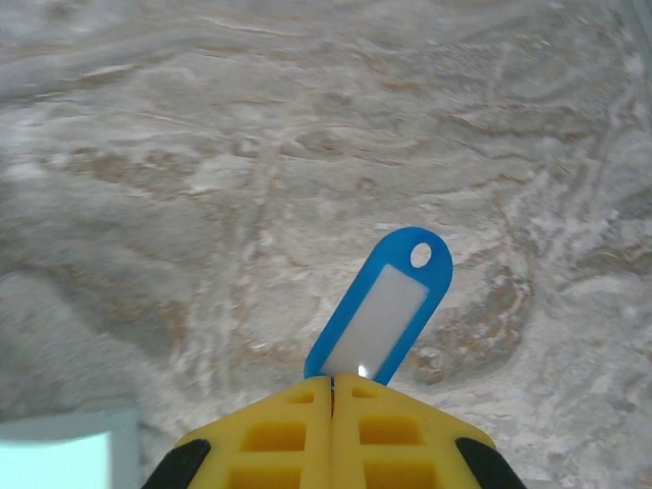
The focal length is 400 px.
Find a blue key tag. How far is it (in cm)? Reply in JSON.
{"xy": [392, 297], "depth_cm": 9.6}
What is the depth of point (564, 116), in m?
0.31
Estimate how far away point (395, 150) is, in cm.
31.5
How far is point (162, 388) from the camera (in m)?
0.29
